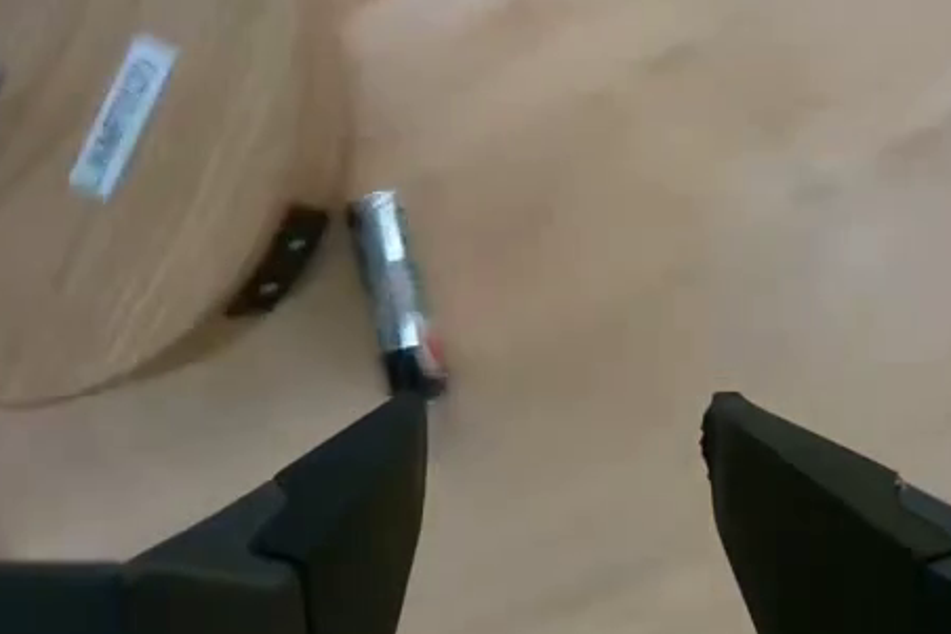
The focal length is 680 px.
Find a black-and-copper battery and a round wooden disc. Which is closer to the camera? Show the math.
Black-and-copper battery: at (411, 344), depth ~ 16.9 cm
Round wooden disc: at (24, 285), depth ~ 14.7 cm
Compare the depths: 14.7 < 16.9
Closer: round wooden disc
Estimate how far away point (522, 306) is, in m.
0.177
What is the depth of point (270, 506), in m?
0.067
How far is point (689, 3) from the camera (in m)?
0.172
